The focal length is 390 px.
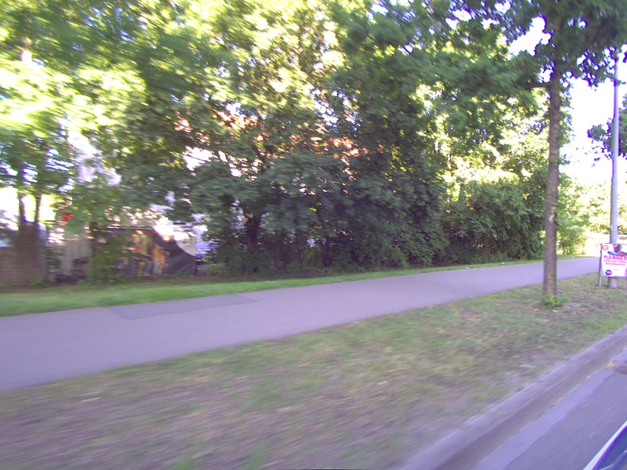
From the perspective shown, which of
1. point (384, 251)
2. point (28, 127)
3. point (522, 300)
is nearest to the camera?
point (522, 300)

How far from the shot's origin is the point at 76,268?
50.9 feet

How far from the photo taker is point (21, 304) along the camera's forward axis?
6.25 m

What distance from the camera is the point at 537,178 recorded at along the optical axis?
18.4 metres

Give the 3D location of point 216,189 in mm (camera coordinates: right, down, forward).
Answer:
(-2309, -1050, 9386)

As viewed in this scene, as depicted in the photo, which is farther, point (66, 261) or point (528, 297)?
point (66, 261)

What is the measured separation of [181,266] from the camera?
49.9 ft

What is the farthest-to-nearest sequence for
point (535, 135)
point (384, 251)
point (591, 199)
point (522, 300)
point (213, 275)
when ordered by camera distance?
point (591, 199)
point (535, 135)
point (384, 251)
point (213, 275)
point (522, 300)

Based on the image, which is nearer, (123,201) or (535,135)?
(123,201)

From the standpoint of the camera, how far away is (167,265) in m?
14.9

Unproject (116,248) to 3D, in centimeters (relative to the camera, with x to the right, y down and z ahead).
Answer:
(-657, 43, 1323)

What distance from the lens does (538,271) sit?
43.6 feet

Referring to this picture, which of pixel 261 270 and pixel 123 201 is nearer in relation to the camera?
pixel 123 201

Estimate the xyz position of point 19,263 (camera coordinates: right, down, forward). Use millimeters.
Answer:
(-8880, 808, 12091)

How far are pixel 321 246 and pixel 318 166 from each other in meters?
7.99

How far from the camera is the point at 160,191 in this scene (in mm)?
9876

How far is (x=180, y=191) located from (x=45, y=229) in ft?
18.0

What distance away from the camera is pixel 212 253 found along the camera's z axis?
55.0 ft

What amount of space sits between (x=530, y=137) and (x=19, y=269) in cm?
2051

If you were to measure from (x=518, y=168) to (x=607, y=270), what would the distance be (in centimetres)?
1232

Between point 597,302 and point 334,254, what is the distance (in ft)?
39.7

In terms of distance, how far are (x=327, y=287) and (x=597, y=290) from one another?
21.9 ft

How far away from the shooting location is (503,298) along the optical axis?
8.04m
